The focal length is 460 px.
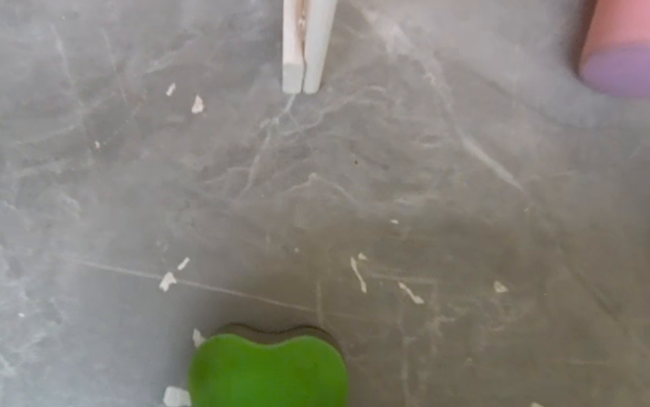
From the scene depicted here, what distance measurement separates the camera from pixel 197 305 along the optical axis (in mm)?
128

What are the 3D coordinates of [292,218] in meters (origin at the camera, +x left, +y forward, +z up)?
(0.010, 0.134, -0.004)

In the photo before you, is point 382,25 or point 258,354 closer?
point 258,354

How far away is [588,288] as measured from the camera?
140mm

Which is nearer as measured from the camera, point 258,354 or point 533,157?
point 258,354

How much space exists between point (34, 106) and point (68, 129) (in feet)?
0.044

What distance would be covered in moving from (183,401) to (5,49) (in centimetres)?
11.5

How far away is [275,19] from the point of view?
14.0 centimetres

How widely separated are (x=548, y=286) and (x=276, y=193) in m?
0.079

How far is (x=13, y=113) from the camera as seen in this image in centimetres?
12.9

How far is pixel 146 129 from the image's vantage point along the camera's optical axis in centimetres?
13.2

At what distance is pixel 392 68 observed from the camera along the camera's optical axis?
0.465 feet

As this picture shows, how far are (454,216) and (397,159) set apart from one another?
0.072ft

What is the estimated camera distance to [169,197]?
13.1cm

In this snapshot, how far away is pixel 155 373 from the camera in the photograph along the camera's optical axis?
124 mm

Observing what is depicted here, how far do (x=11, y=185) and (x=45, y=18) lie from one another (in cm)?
5.1

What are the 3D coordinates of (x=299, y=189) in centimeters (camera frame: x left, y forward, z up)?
(0.8, 13.5, 0.4)

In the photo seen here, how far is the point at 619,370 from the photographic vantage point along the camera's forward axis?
13.8 centimetres

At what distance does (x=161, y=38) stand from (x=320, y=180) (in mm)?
65

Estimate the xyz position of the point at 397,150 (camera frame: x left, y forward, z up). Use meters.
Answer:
(-0.020, 0.139, 0.015)

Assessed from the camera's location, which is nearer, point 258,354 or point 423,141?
point 258,354
